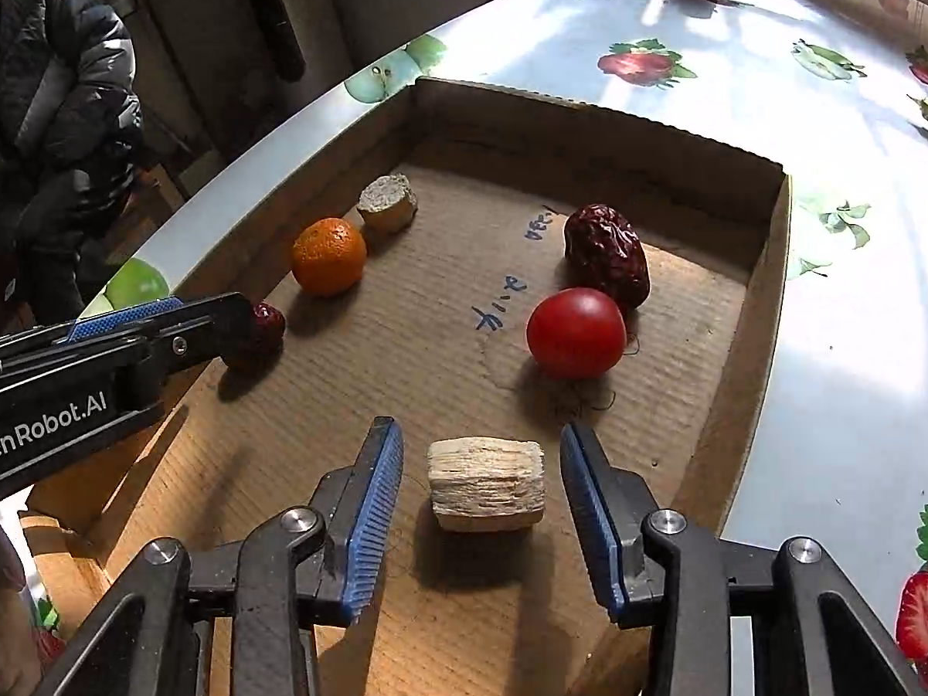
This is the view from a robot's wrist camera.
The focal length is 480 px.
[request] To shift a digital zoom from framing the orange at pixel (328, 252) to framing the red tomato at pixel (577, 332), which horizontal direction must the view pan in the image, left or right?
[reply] Right.
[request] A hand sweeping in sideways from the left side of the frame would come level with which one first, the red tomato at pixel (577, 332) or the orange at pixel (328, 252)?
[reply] The orange.
